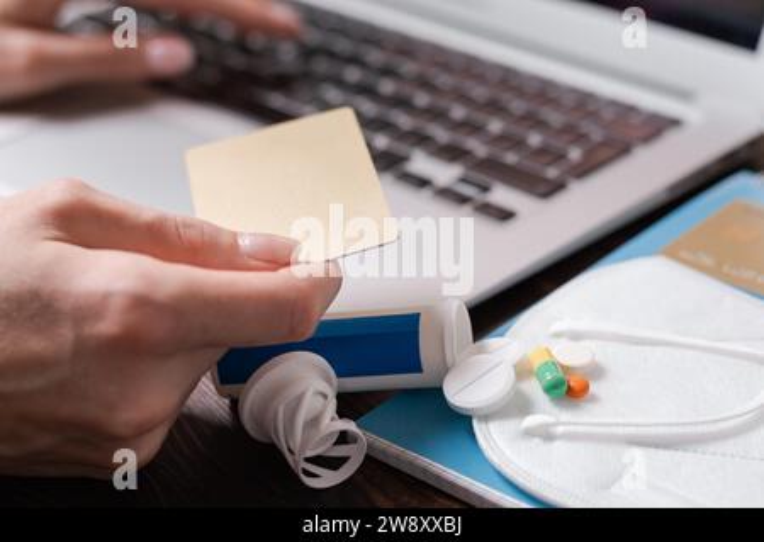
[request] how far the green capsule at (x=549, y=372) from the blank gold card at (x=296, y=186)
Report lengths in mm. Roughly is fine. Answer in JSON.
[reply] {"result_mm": 102}
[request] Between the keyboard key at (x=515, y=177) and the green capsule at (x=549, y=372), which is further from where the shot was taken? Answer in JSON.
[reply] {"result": "keyboard key"}
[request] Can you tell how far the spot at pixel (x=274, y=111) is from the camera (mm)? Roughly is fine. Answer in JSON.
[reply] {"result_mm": 606}
